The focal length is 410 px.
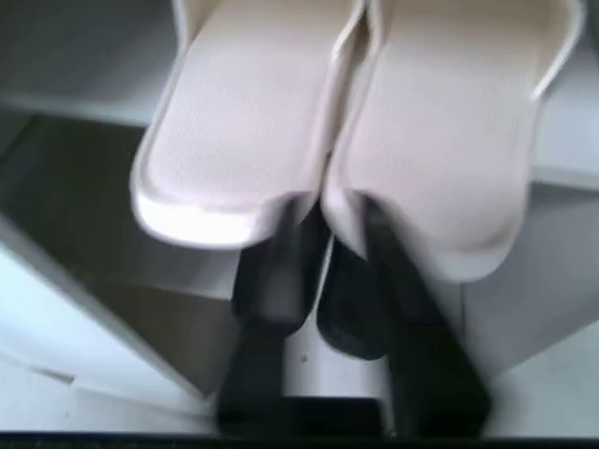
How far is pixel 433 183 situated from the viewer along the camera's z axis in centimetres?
16.3

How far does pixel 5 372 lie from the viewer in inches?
27.34

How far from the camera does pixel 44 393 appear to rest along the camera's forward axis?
2.192 ft

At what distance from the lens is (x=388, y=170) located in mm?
163

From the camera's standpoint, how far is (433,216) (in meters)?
0.158

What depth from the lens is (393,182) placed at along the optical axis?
0.530 feet

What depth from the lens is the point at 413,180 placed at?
0.536 feet

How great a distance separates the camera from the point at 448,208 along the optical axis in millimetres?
159
